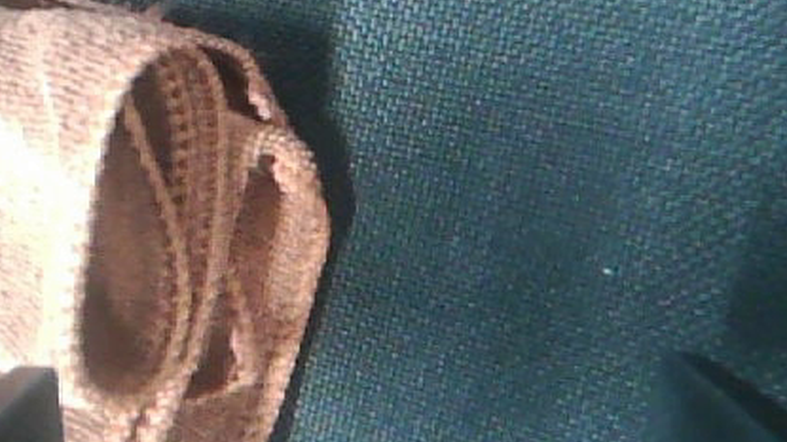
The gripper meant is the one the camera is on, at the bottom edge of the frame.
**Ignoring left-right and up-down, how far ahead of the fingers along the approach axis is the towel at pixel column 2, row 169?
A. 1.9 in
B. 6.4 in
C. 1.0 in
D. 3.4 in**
C.

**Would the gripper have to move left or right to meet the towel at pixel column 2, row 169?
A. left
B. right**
A.

